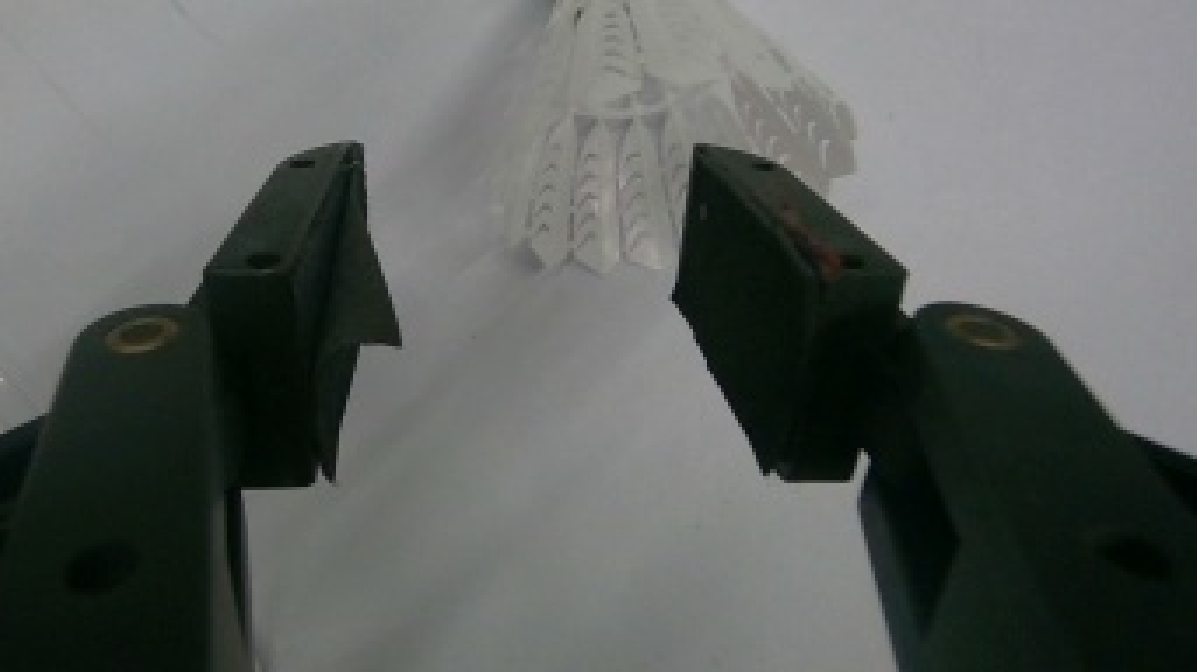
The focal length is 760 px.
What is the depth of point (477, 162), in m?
0.161
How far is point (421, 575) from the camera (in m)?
0.145
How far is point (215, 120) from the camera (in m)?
0.158
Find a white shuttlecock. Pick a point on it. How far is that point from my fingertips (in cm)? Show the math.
Where the fingertips would meet: pixel (524, 219), depth ≈ 10.8 cm
White shuttlecock: pixel (663, 78), depth ≈ 11.1 cm
Forward = object depth − fingertip depth = 11.1 − 10.8 = 0.3 cm
Right of the fingertips ≈ 2.0 cm
Down from the fingertips ≈ -2.1 cm
Distance = √(forward² + right² + down²) = √(0.3² + 2.0² + (-2.1)²) = 2.9 cm
